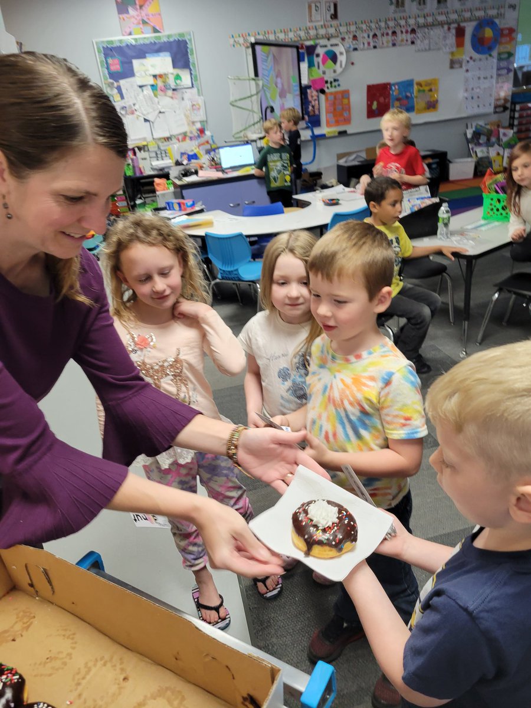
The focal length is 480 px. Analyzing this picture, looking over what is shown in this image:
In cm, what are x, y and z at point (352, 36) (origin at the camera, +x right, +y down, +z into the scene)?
(125, -457, 695)

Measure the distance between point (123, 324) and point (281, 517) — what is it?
2.80 ft

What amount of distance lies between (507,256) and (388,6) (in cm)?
435

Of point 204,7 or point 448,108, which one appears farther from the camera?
point 448,108

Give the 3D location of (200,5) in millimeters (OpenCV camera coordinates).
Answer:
(-858, -4587, 6359)

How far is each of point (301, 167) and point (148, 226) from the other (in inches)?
203

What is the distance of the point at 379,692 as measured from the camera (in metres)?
1.43

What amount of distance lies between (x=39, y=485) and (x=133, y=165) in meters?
5.86

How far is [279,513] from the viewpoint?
3.76 feet

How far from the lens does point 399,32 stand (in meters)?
7.11

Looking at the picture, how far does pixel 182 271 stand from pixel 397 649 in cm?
128

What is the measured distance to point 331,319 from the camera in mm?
1281

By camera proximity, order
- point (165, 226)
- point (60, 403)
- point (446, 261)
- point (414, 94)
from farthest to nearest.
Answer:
point (414, 94), point (446, 261), point (60, 403), point (165, 226)

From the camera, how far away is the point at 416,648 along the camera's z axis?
714mm

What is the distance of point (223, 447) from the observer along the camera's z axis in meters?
1.26

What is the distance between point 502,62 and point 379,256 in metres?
8.41

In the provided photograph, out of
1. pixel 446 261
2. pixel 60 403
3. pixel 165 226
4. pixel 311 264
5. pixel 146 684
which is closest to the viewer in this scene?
pixel 146 684

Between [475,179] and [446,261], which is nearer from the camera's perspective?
[446,261]

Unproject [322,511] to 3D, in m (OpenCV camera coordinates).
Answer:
(0.13, 0.35, 1.08)

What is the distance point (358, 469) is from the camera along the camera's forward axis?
1.22 m

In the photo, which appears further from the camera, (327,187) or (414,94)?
(414,94)

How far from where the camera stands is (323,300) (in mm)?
1311

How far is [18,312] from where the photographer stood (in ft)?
3.24
